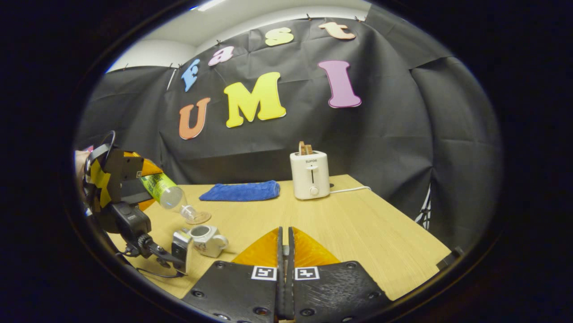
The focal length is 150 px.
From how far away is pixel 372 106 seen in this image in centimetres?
52.9

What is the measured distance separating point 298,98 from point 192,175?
0.86m

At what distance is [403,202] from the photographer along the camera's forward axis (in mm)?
528

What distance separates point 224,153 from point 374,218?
30.28 inches

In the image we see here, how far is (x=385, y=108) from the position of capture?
509 mm

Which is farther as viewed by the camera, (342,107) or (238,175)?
(238,175)

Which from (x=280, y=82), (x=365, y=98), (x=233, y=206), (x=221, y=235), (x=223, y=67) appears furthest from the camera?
(x=223, y=67)

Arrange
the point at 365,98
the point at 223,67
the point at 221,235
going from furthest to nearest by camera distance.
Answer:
the point at 223,67
the point at 365,98
the point at 221,235

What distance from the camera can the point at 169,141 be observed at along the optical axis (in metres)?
0.81

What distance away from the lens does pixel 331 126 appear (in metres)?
0.61

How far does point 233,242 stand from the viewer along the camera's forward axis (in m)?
0.25

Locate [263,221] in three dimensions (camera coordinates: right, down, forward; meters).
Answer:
(-0.066, 0.167, 0.344)

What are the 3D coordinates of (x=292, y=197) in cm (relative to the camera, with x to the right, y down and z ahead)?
(1.5, 13.0, 50.7)

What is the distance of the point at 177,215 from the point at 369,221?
1.937 ft

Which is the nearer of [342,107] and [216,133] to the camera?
[342,107]

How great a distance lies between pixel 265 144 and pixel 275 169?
0.15m

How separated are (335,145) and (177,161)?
1083mm

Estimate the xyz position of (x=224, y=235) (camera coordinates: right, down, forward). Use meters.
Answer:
(-0.152, 0.188, 0.276)

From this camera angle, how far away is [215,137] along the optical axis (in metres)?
0.75

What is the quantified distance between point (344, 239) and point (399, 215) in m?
0.17

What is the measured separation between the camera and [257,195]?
527 mm

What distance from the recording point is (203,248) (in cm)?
17.3

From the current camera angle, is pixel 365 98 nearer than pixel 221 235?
No
